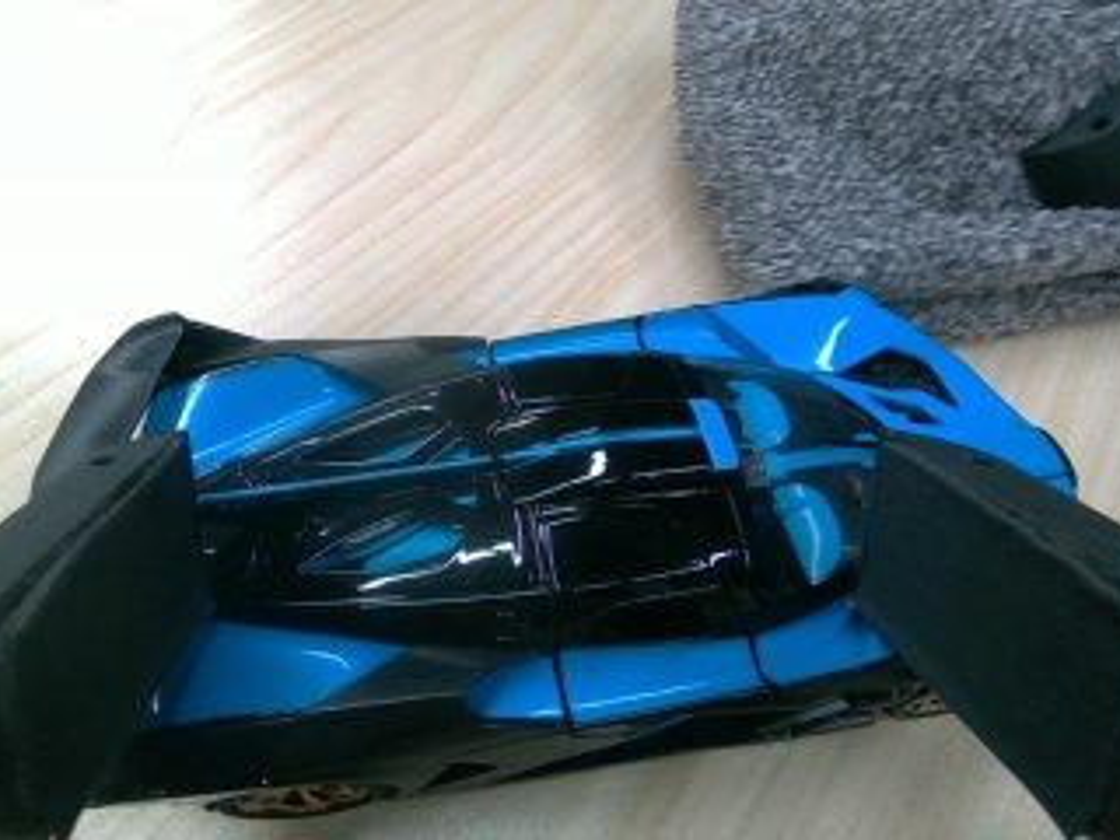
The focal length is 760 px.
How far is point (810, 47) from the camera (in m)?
0.146
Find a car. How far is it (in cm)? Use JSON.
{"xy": [530, 523], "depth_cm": 9.9}
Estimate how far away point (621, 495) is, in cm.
10.1
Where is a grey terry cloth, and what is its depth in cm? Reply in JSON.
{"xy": [866, 106], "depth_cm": 14.4}
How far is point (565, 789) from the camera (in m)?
0.109
